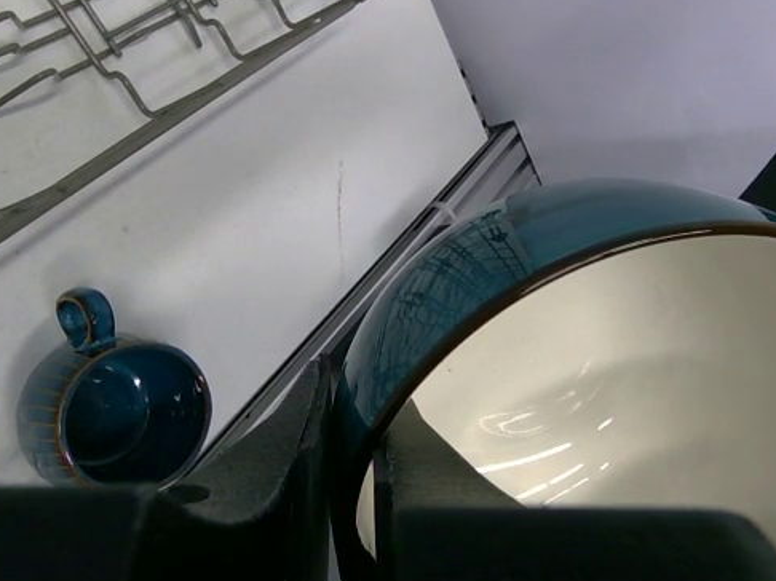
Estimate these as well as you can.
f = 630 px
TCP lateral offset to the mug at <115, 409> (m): left by 0.144
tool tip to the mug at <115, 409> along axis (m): 0.090
